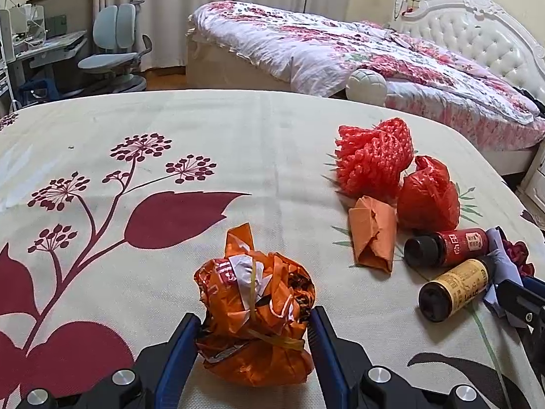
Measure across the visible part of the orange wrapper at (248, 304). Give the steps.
Actual size ≈ 4.0 cm
Edges: (206, 307), (314, 301)
Size in pixels = √((314 − 206)² + (307 − 301)²) = 108 px
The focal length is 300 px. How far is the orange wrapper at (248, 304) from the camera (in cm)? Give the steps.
Distance = focal length × actual size / size in pixels = 300 × 4.0 / 108 = 11.1 cm
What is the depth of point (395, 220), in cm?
18.5
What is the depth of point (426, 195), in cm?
17.1
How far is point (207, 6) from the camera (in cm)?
143.8
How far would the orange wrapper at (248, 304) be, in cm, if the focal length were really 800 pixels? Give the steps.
Distance = focal length × actual size / size in pixels = 800 × 4.0 / 108 = 29.6 cm
